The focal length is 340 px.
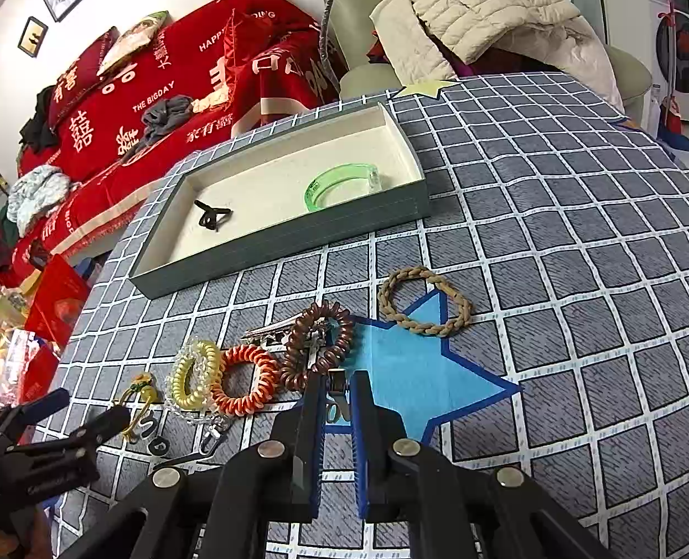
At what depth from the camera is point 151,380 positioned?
0.241 meters

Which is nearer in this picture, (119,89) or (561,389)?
(561,389)

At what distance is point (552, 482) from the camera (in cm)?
12.0

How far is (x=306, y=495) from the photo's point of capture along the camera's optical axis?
2.39 inches

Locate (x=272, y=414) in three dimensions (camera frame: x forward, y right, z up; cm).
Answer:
(19.4, -4.4, -8.3)

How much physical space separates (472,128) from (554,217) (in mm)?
175

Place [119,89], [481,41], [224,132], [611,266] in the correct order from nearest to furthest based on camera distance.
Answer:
[611,266] < [481,41] < [224,132] < [119,89]

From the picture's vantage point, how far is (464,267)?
0.224 m

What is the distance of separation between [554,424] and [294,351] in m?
0.159

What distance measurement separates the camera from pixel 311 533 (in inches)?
5.47

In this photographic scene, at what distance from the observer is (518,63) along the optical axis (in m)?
0.591

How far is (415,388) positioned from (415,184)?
14.7cm

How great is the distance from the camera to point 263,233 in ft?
0.875

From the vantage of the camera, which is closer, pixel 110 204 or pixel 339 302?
pixel 339 302

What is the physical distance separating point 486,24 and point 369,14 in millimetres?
710

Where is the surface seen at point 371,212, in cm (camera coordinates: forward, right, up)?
(26.0, 2.1, 5.2)

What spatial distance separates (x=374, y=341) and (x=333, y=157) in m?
0.254

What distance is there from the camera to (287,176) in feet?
1.253

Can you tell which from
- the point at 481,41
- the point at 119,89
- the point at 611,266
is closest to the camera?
the point at 611,266

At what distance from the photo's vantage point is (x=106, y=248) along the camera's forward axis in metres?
1.453

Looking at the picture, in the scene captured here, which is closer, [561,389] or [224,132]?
[561,389]

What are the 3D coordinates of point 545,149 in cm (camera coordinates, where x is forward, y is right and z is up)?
(28.7, 20.6, 13.6)

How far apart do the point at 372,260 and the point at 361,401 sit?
16.4 centimetres
